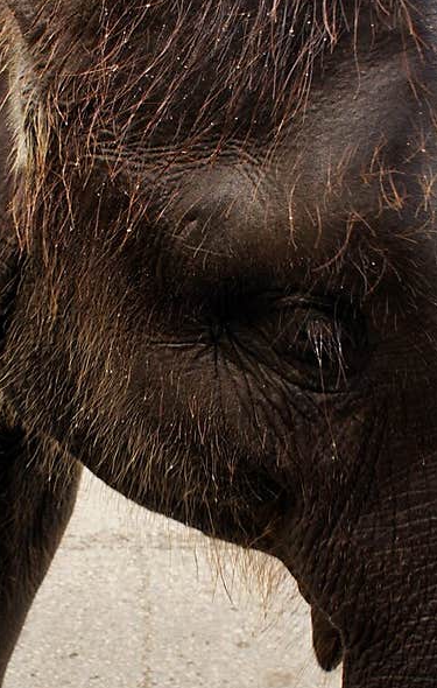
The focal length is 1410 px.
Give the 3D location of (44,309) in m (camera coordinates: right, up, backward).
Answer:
(-0.18, 0.04, -1.46)

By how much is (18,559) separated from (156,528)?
153 centimetres

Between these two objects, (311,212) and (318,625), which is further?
(318,625)

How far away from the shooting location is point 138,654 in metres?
3.12

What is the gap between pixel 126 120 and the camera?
4.36 ft

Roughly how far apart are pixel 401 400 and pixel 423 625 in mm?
214

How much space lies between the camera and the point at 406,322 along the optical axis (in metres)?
1.26

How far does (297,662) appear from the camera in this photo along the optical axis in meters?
3.17

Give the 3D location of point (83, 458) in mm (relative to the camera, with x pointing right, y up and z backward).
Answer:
(-151, -128, -1571)

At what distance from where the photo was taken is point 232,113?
129cm

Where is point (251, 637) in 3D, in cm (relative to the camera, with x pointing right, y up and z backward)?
(8, -68, -324)

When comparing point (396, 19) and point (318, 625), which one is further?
point (318, 625)

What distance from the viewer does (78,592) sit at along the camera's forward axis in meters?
3.39

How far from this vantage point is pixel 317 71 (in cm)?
128

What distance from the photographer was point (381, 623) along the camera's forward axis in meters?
1.33

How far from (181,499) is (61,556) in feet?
7.08

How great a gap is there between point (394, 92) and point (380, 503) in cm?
37

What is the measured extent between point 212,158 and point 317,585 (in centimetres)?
42

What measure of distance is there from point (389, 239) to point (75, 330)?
366 millimetres

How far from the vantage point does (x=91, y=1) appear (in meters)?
1.33
